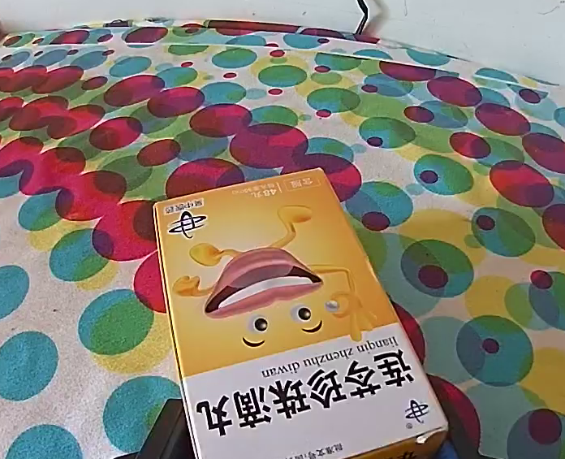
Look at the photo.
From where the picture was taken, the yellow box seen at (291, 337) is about 0.106 meters away.
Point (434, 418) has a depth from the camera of 0.091 meters.
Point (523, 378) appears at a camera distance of 0.128 meters.
